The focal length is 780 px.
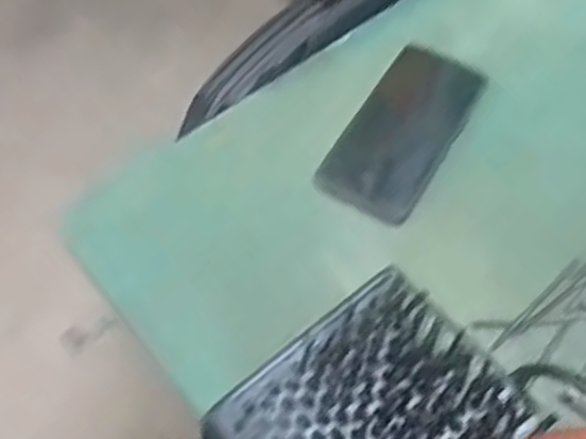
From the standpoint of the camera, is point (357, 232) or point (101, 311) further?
point (101, 311)

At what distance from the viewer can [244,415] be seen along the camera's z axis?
411mm

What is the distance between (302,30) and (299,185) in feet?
0.52

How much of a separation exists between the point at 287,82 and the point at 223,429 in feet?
1.06

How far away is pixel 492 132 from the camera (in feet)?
2.03

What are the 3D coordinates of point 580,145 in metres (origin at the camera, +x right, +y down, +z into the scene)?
(0.223, -0.058, 0.618)

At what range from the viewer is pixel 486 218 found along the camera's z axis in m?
0.58

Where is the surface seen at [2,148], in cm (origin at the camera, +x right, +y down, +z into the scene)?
(-53.3, -13.1, 140.3)

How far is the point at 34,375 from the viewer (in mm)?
1183

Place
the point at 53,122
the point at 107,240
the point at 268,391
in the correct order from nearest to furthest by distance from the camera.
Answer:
the point at 268,391 → the point at 107,240 → the point at 53,122

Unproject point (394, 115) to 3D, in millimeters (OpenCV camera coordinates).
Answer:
(80, -82, 619)

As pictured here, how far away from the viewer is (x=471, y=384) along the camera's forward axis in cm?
40.9

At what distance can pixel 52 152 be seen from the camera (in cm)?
142.8

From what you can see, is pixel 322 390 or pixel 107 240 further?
pixel 107 240

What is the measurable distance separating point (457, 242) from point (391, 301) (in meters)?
0.16

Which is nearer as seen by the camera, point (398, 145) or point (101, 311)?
point (398, 145)

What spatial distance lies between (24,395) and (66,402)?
0.08m

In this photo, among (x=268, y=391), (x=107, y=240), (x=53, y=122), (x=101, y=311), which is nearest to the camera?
(x=268, y=391)

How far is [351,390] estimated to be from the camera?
417 mm

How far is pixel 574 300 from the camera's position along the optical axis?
551 millimetres

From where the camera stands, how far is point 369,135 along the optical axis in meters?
0.61

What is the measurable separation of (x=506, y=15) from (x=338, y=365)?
15.48 inches

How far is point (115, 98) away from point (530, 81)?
99.7 centimetres
